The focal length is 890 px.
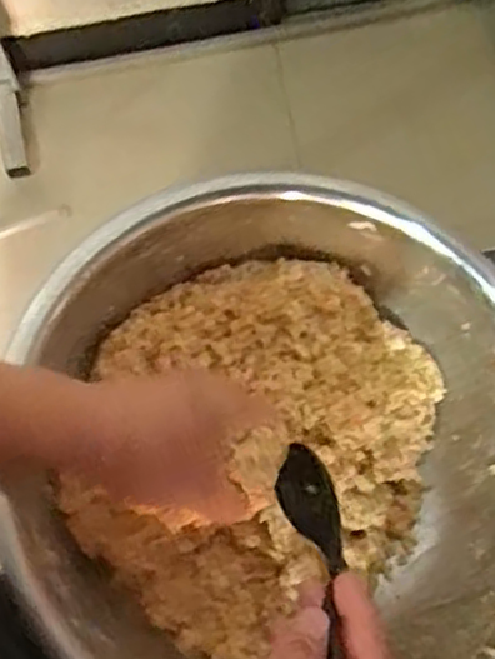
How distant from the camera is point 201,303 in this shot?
622 millimetres

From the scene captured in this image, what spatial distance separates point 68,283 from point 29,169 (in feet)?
3.324

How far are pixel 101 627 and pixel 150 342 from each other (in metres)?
0.190

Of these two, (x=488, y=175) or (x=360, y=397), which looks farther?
(x=488, y=175)

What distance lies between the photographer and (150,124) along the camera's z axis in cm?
153.6

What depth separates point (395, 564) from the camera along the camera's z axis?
645 mm

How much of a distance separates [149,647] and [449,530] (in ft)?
0.760

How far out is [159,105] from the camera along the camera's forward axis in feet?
5.006

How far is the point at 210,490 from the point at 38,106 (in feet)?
3.872

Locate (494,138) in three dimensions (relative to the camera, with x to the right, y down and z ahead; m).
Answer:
(0.430, -0.332, 1.575)

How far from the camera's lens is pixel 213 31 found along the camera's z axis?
1502 mm

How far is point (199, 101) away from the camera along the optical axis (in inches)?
60.50

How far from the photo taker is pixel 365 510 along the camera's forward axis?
1.953 ft

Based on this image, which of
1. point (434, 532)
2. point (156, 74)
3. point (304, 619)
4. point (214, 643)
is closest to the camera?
point (304, 619)

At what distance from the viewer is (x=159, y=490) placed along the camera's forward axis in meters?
0.467

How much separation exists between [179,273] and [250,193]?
0.270ft

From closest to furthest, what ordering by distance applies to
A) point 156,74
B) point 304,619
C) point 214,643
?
point 304,619 → point 214,643 → point 156,74

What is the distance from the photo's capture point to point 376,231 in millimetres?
603

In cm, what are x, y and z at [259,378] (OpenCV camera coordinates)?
(0.8, 3.4, 61.7)

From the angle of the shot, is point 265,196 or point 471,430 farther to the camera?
point 471,430

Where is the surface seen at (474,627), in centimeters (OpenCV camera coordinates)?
(14.8, 19.4, 56.7)

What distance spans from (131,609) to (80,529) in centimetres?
6.4

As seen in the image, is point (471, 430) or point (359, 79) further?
point (359, 79)
